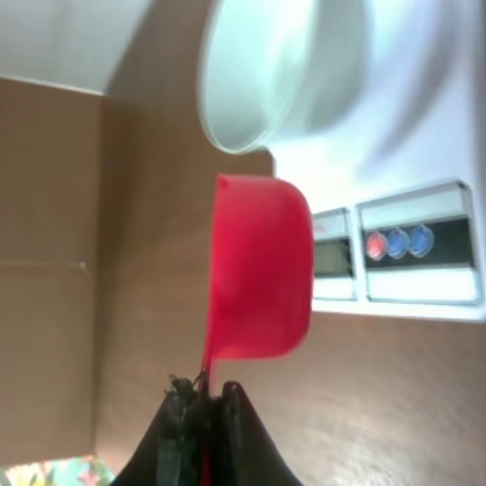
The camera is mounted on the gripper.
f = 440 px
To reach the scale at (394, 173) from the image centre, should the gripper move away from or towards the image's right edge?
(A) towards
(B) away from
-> (A)
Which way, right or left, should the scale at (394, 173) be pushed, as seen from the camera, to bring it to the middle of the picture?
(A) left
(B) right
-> (A)
